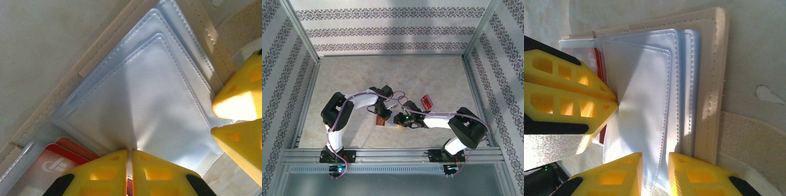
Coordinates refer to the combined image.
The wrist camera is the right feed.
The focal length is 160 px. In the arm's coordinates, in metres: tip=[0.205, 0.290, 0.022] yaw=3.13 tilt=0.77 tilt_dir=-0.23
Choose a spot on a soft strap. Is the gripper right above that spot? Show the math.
Soft strap: pixel (753, 139)
Spot straight below the gripper: (663, 155)
Gap right in the image ≈ 0.044 m
Gap up in the image ≈ 0.027 m
Image right, in the arm's axes = (cos(yaw), sin(yaw)) = (cos(3.13), sin(3.13)) = (-1.000, 0.012)
Image up, in the arm's axes = (-sin(yaw), cos(yaw)) = (-0.012, -1.000)
Move = gap right * image right + gap up * image up = 0.044 * (-1.000, 0.012) + 0.027 * (-0.012, -1.000) = (-0.044, -0.026) m
Goal = tip + move = (0.205, 0.290) + (-0.044, -0.026) = (0.161, 0.264) m
Length of the move = sqrt((-0.044)^2 + (-0.026)^2) = 0.051 m
Lined up (within 0.02 m)? 0.051 >= 0.02, so no
